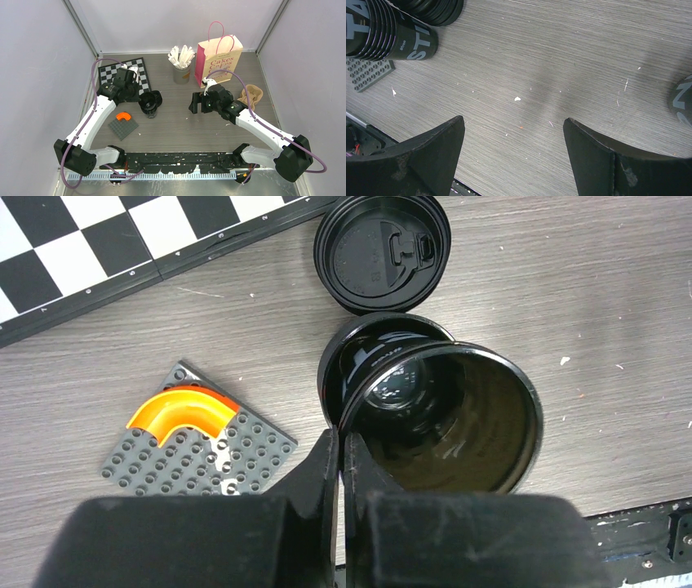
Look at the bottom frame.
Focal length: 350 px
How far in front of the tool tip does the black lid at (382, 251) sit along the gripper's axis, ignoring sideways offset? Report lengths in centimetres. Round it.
15cm.
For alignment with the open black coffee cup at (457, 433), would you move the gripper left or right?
Right.
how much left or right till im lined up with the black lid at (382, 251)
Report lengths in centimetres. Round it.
Right 3cm.
